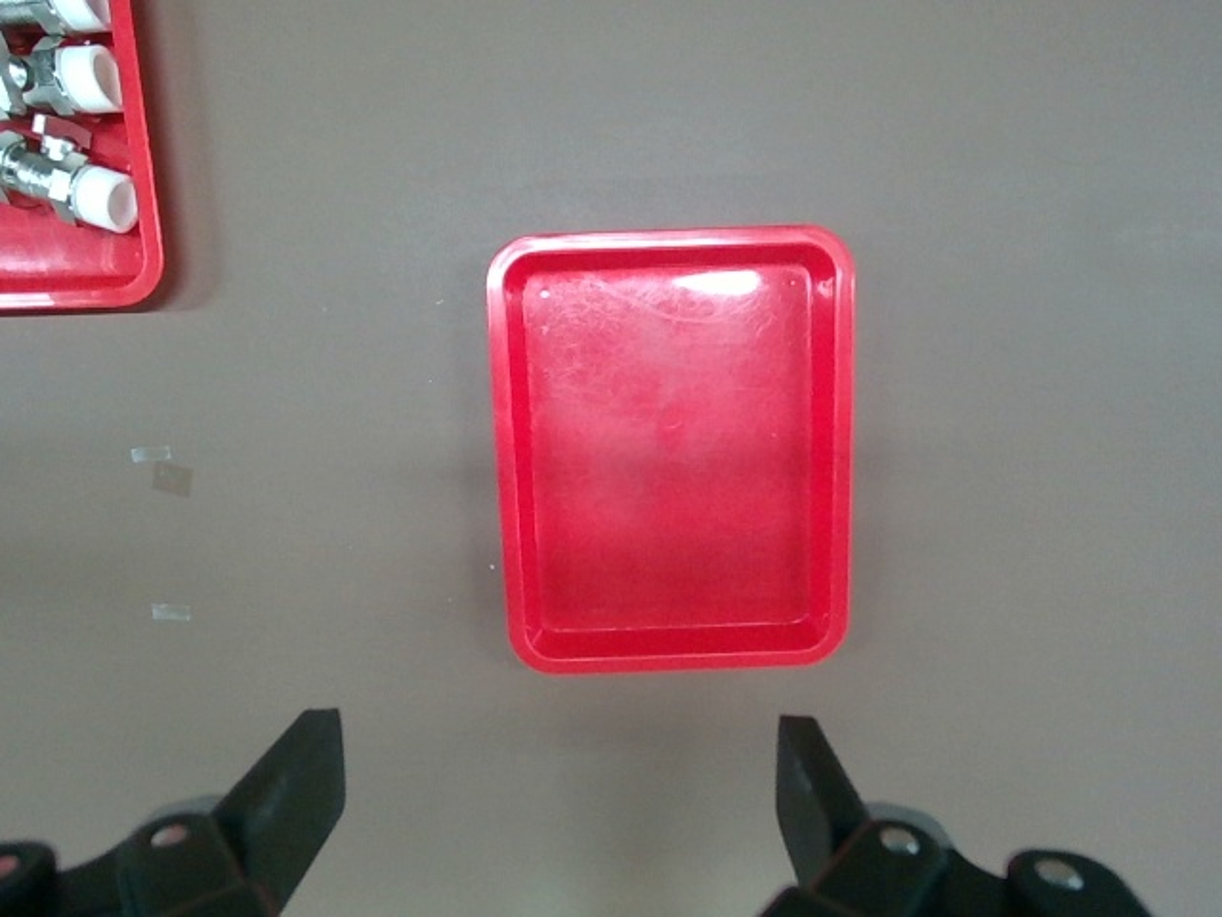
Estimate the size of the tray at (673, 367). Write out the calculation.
Actual size ≈ 32.9 cm
Opposite edges: (668, 232), (685, 668)
Size in the image = sqrt((685 - 668)^2 + (668 - 232)^2) = 436 px
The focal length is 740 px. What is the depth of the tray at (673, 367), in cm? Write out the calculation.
Distance = focal length * actual size / size in the image = 740 * 32.9 / 436 = 55.8 cm
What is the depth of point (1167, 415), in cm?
57.4
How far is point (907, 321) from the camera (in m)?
0.56
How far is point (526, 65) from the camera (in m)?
0.53
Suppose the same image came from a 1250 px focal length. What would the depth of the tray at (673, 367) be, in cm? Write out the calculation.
Distance = focal length * actual size / size in the image = 1250 * 32.9 / 436 = 94.3 cm
